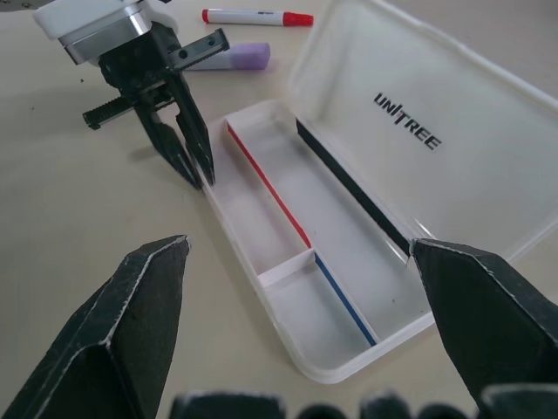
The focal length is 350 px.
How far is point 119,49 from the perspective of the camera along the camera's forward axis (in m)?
0.207

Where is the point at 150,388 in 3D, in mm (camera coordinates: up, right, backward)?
(-37, -26, -70)

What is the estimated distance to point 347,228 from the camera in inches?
8.39

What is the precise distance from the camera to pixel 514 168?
0.155 meters

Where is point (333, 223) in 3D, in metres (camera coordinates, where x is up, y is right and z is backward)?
(-0.009, 0.036, -0.216)

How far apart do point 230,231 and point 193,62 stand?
109 millimetres

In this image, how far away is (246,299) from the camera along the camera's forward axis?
19.8 cm

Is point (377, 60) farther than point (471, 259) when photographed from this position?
Yes

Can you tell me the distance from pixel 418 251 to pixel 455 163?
100 mm

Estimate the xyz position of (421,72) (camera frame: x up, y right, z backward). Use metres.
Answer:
(0.077, 0.081, -0.193)

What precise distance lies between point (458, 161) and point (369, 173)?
56 mm

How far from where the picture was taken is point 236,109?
30.2 centimetres

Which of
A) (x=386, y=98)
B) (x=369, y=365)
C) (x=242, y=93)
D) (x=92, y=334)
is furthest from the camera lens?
(x=242, y=93)

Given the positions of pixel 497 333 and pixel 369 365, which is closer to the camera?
pixel 497 333

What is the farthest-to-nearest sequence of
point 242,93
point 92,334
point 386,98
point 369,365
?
point 242,93, point 386,98, point 369,365, point 92,334

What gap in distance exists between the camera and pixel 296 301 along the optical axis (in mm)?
190

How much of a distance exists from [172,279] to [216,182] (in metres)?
0.169

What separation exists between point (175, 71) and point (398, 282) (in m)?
0.184

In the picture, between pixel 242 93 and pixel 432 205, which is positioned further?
pixel 242 93

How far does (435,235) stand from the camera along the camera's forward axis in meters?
0.184

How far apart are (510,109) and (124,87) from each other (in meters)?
0.216

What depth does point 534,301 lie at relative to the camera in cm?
6.3

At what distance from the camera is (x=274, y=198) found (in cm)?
23.2
